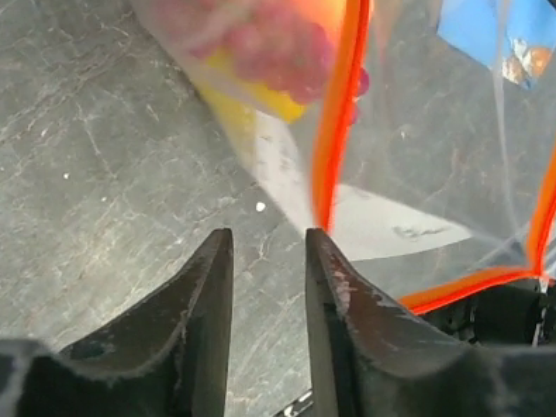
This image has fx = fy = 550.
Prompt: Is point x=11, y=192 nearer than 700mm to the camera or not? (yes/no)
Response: yes

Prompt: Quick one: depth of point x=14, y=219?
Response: 300mm

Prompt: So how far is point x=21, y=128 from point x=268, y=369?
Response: 236mm

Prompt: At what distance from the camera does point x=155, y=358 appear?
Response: 69mm

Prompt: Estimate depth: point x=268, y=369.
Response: 408mm

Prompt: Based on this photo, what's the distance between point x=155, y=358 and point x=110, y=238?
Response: 276mm

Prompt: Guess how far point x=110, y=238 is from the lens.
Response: 331mm

